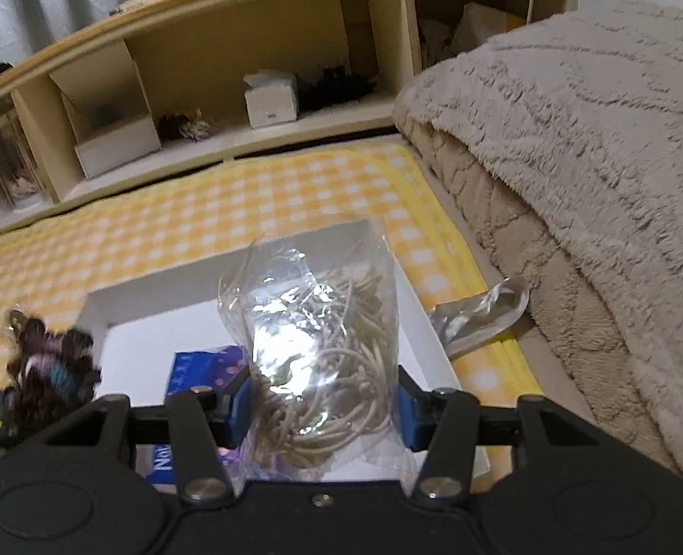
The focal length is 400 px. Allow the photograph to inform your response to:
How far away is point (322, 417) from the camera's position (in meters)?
0.12

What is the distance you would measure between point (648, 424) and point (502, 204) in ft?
0.80

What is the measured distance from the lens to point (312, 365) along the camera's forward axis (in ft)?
0.42

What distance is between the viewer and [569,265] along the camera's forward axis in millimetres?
289

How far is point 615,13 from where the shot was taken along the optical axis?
29.7 centimetres

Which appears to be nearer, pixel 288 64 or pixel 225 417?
pixel 225 417

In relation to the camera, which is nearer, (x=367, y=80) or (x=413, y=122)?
(x=413, y=122)

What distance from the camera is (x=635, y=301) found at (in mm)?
216

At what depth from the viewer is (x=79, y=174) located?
0.69m

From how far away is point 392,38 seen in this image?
64.4 centimetres

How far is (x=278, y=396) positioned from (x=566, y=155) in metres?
0.29

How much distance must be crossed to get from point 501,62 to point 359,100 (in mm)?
451

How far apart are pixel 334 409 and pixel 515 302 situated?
0.27 m

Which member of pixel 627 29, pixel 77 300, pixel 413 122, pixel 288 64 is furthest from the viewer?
pixel 288 64

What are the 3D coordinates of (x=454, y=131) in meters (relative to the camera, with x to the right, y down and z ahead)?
(0.124, -0.158, 0.403)

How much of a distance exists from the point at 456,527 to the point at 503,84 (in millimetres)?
388

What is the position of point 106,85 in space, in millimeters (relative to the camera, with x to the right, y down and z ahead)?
(-481, -395, 653)

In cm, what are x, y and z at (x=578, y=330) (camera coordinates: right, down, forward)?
(18.7, 4.2, 27.4)

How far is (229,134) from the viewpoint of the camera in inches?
27.59

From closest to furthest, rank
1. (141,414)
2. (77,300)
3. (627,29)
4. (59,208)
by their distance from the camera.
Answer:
1. (141,414)
2. (627,29)
3. (77,300)
4. (59,208)

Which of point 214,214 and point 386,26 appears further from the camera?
point 386,26

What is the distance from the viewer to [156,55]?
0.70 metres

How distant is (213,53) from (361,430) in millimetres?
853
